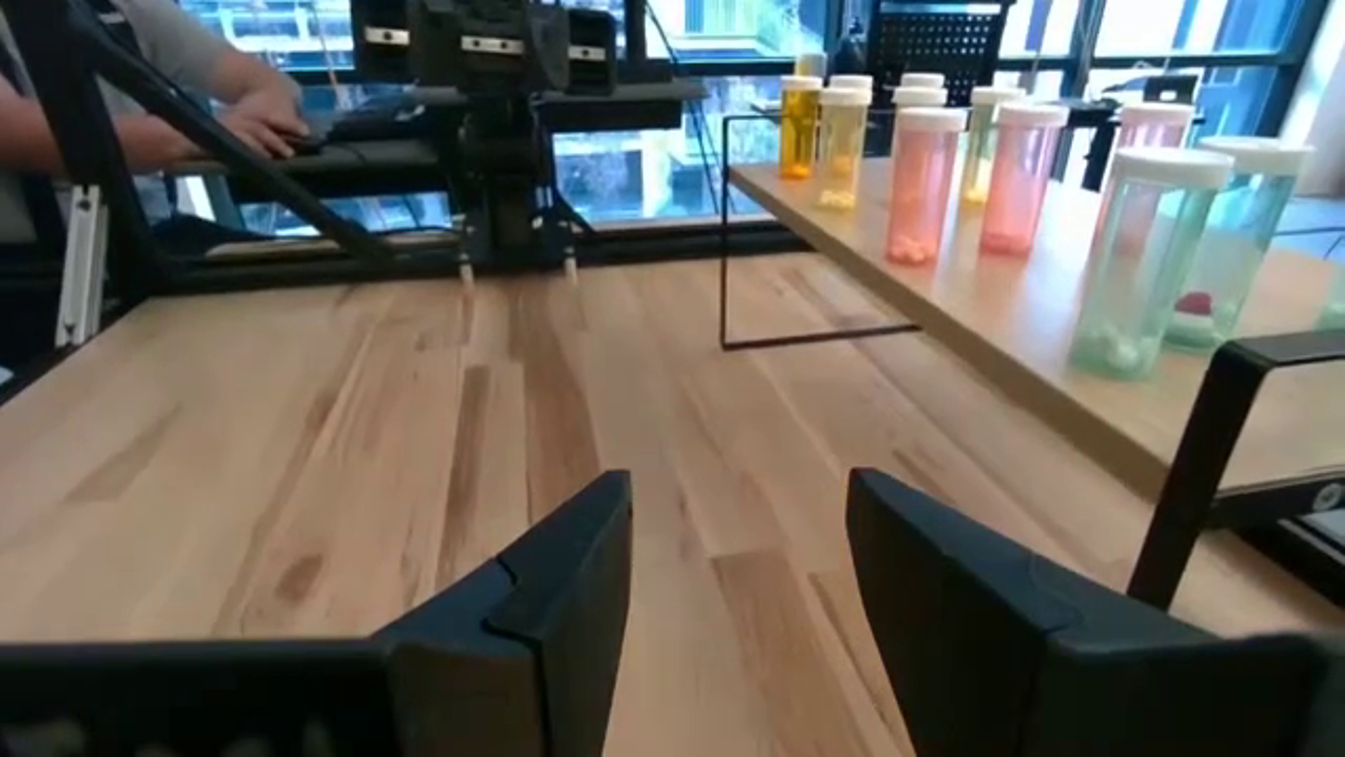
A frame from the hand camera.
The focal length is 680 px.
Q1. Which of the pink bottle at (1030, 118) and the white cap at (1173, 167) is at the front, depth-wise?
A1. white cap

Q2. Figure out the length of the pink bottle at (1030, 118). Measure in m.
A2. 0.063

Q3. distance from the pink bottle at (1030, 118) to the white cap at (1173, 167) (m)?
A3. 0.119

